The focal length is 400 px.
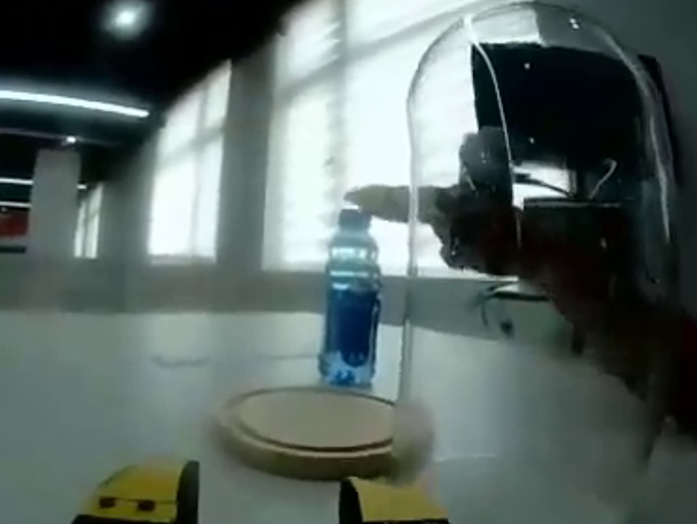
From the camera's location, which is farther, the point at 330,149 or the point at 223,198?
the point at 223,198

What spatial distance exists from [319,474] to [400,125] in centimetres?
188.4

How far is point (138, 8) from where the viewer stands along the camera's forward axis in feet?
7.942

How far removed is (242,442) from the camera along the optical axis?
242mm

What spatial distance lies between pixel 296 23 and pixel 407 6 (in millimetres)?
1072

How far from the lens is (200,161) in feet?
11.219

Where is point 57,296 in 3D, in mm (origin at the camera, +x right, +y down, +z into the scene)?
(-792, 83, 880)

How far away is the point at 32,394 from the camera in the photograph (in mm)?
272

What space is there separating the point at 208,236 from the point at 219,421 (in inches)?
120.91

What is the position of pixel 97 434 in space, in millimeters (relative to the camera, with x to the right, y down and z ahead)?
(-180, 125, 228)

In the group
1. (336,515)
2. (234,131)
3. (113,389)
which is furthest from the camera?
(234,131)

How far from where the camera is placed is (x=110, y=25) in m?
2.475

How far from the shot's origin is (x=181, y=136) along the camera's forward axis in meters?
3.792

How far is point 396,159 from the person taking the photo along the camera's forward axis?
1899 mm

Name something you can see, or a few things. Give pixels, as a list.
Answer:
- clear glass dome cover (541, 293)

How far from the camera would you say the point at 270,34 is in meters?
2.821

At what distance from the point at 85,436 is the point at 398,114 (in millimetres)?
1949

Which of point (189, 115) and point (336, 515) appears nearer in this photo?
point (336, 515)
